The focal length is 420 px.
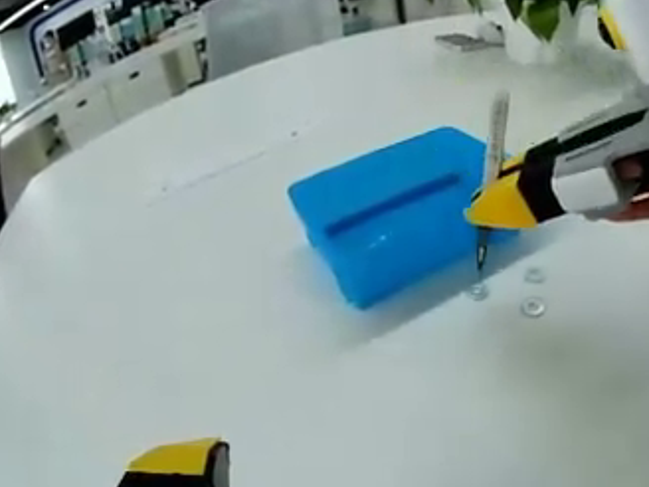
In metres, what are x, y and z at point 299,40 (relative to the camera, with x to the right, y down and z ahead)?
(-0.143, -0.775, 1.499)

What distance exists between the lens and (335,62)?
858mm

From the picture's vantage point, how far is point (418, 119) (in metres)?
0.531

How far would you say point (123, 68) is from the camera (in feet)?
7.532

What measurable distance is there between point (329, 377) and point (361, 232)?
0.462ft

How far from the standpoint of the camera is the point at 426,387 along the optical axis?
23.9 centimetres

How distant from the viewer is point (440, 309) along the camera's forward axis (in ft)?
0.925

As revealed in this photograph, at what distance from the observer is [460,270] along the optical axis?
0.304 m

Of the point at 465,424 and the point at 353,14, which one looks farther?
the point at 353,14

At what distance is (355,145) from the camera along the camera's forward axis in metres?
0.510

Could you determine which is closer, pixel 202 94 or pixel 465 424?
pixel 465 424

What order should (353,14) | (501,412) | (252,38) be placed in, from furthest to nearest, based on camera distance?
(353,14)
(252,38)
(501,412)

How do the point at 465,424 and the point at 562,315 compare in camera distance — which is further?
the point at 562,315

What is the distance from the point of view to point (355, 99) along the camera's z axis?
2.097 ft

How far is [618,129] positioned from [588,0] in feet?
1.744

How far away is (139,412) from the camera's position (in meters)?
0.286

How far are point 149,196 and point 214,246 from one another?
214mm

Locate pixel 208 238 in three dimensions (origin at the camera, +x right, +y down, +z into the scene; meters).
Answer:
(-0.125, -0.005, 0.435)

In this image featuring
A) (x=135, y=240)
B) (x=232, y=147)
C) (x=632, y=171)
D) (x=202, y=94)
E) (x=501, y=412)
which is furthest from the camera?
(x=202, y=94)

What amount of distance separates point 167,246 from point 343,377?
0.913 feet

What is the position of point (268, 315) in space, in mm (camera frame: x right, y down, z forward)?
(-46, 56, 325)

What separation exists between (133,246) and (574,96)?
2.080 feet

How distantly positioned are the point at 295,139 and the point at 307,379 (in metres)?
0.379
